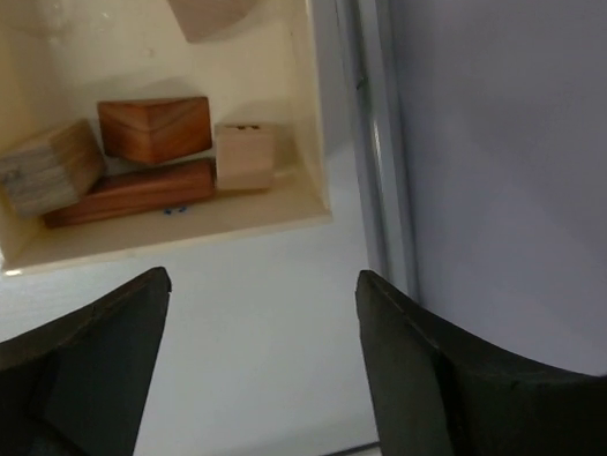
Operator: Is the plain tan cube near (246, 147) found to the left or right of the tan block near (45, 173) in this wrist-cam image? Return JSON.
Robot: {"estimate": "right"}
Operator: In which horizontal direction in the image must the light-wood box near (25, 57) be moved to line up with the gripper? Return JSON.
Robot: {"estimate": "right"}
Operator: Will the fingertips stop short of the plain tan cube near (246, 147) if the gripper is pushed forward 0.04 meters? Return JSON.
Robot: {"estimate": true}
